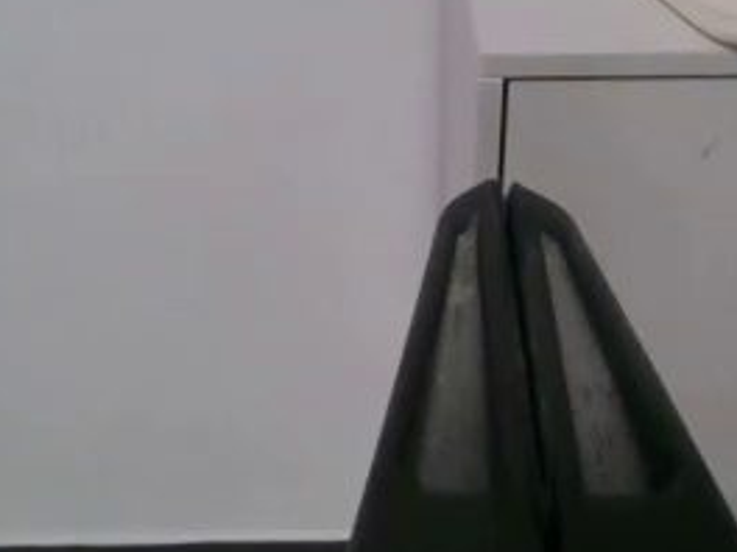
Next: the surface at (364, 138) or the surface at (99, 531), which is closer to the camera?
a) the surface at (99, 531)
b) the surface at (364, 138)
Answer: b
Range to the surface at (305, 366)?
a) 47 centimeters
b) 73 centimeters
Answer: b
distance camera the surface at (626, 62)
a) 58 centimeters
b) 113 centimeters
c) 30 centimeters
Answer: c
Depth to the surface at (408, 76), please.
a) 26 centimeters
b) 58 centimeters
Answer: b
